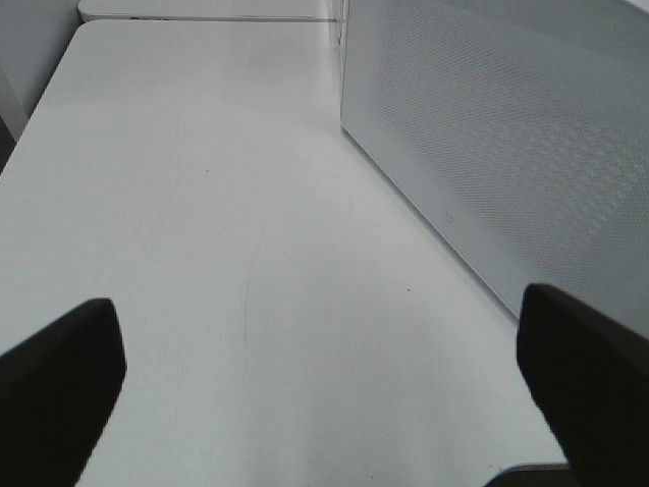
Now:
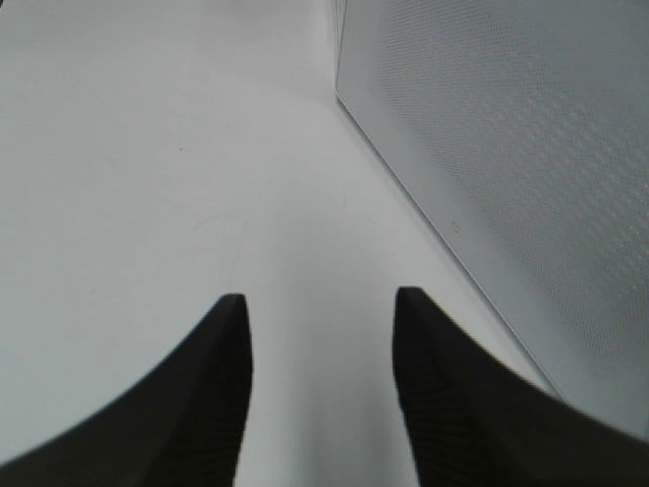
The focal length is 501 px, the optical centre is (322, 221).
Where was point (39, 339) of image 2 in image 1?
hidden
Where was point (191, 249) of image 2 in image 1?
[216, 243]
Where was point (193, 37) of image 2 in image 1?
[219, 87]
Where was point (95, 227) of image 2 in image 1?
[134, 228]
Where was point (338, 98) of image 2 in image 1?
[343, 128]
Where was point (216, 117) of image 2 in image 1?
[238, 144]
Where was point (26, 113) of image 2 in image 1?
[78, 144]
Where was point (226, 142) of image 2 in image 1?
[247, 162]
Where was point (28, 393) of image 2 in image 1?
hidden
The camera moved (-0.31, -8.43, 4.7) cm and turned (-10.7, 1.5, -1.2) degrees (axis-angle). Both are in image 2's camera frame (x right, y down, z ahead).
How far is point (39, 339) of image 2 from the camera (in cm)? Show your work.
Match in image 1: hidden, so can't triangulate
Estimated depth ≈ 33.8 cm
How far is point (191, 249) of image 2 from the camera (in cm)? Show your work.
Match in image 1: (216, 243)
Lens distortion: small
With the camera's turn undone = (216, 243) rotated by (10.7, -1.5, 1.2) degrees = (202, 146)
Parallax in y = 146 - 249 = -103 px
Pixels from centre = 146 - 221 = -75 px
Depth = (focal length · move down - pixels from centre · move ahead) / parallax = (501 · (-8.43) - (-75) · 4.7) / (-103) = (-4223.43 - (-352.5)) / (-103) = -3870.93 / (-103) = 37.6 cm
